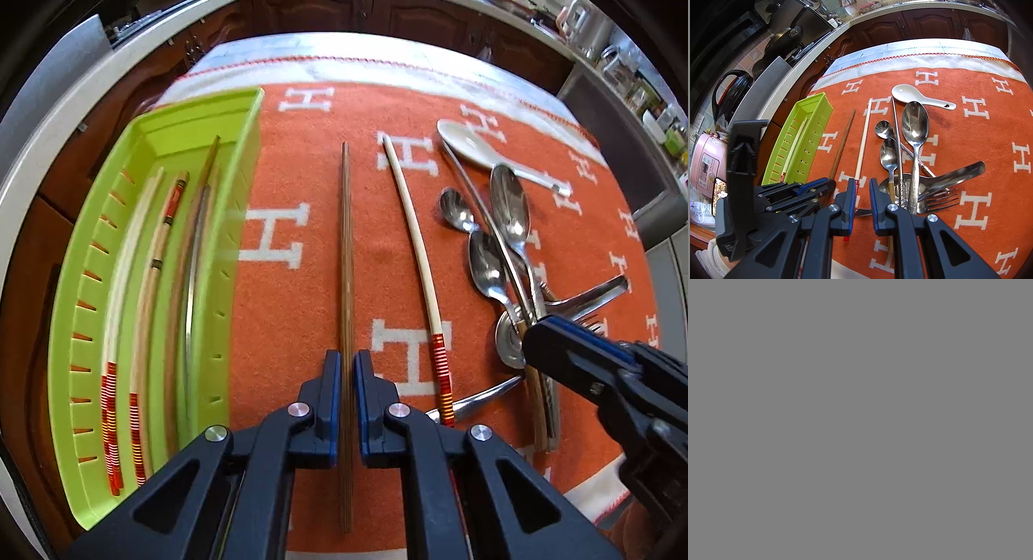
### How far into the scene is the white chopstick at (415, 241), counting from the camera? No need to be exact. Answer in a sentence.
Relative to the camera, the white chopstick at (415, 241) sits at a depth of 15cm.

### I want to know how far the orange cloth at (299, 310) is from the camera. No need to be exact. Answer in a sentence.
The z-distance from the camera to the orange cloth at (299, 310) is 14cm.

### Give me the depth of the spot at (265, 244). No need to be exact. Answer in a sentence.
The camera sees the spot at (265, 244) at a depth of 15cm.

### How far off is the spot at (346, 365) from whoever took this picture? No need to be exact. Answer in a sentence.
From the look of it, the spot at (346, 365) is 13cm from the camera.

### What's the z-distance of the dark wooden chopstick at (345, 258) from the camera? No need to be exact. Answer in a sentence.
Measured from the camera, the dark wooden chopstick at (345, 258) is 15cm away.

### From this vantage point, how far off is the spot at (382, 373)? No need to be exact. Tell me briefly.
The spot at (382, 373) sits 13cm from the camera.

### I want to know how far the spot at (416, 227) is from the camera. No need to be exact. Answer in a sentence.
Looking through the camera, the spot at (416, 227) is about 16cm away.

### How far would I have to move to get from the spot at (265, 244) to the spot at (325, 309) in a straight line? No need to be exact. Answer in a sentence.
The actual distance between the spot at (265, 244) and the spot at (325, 309) is close to 5cm.

